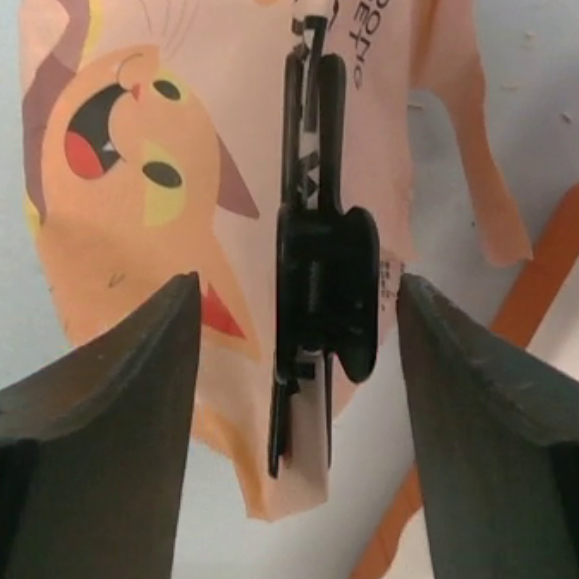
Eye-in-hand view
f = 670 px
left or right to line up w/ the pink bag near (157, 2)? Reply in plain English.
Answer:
Left, no doubt.
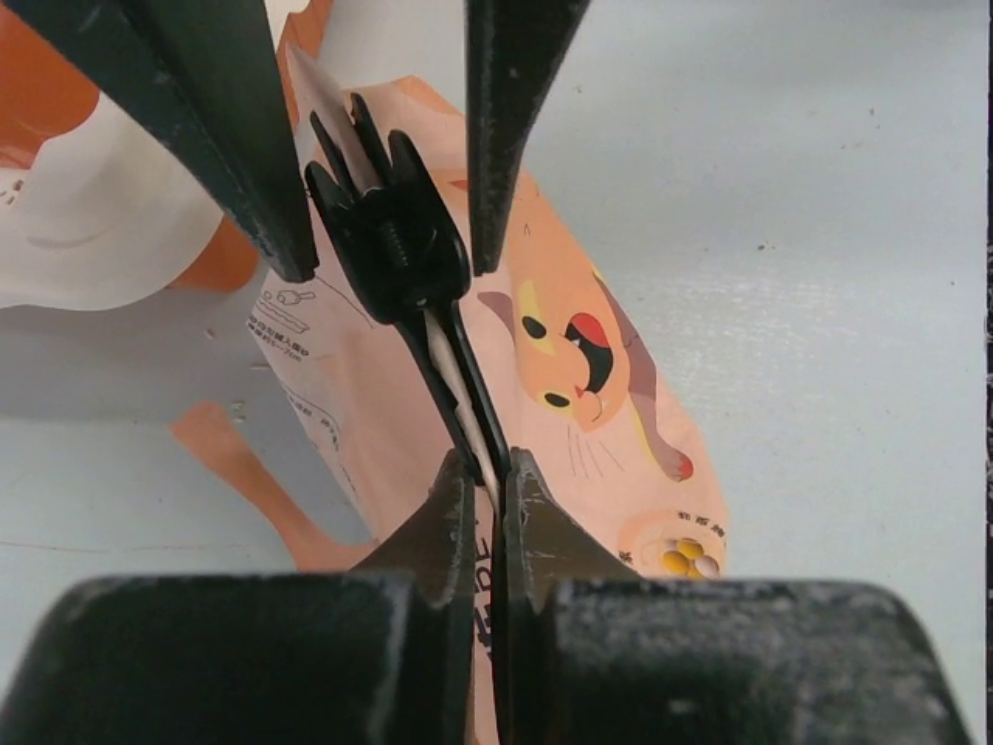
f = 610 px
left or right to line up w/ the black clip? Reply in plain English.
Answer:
Left, no doubt.
